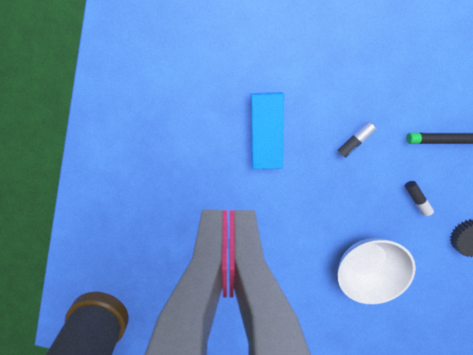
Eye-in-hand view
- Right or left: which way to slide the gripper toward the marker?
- To center on the marker, the arm must translate right.
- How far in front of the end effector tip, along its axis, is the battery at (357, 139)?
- Ignoring sideways offset, the battery at (357, 139) is ahead of the fingertips along the tool axis by 20.9 cm.
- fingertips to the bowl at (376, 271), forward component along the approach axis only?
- Along where the gripper points, the separation between its tips and the bowl is 13.3 cm.
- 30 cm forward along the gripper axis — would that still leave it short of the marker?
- no
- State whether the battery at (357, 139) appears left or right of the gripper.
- Relative to the gripper, the battery at (357, 139) is on the right.
